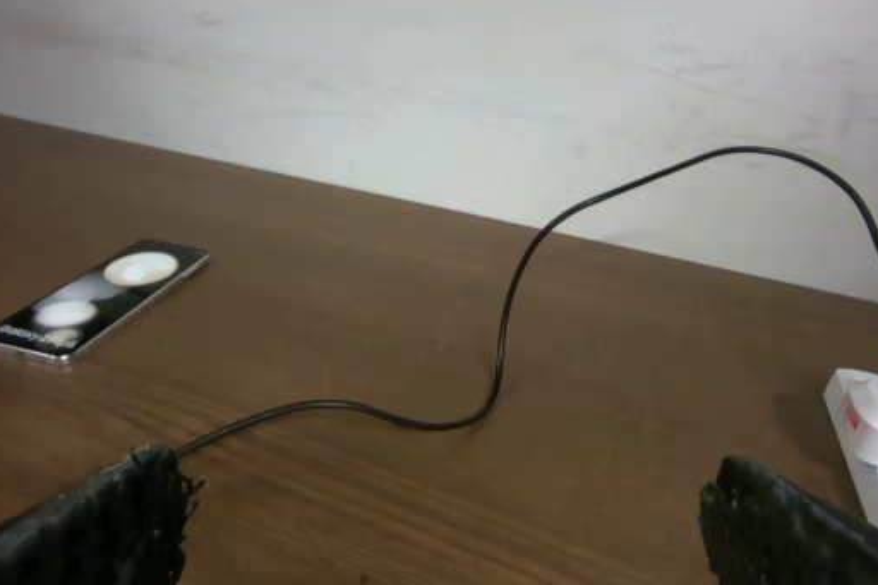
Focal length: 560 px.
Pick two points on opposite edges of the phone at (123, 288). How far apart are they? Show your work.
True span ≈ 16.2 cm
Opposite edges: (16, 352), (192, 249)
Span in pixels = √((192 − 16)² + (352 − 249)²) = 204 px
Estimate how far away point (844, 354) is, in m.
0.47
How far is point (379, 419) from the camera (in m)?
0.35
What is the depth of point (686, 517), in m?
0.31
